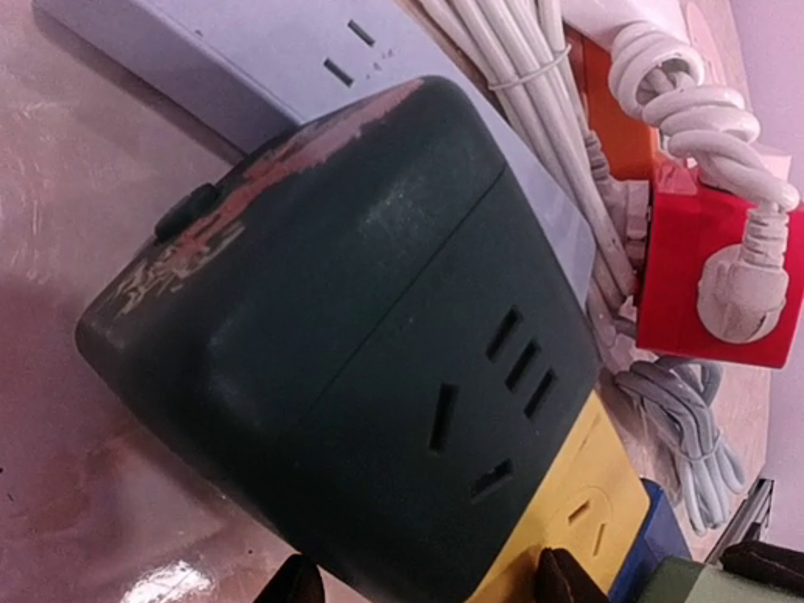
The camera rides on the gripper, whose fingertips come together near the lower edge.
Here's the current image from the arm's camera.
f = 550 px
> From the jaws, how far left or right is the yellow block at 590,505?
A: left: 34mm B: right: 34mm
B
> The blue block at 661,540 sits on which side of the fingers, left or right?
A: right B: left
A
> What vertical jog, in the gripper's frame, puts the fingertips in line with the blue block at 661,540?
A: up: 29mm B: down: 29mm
B
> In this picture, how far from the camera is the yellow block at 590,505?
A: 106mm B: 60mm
A
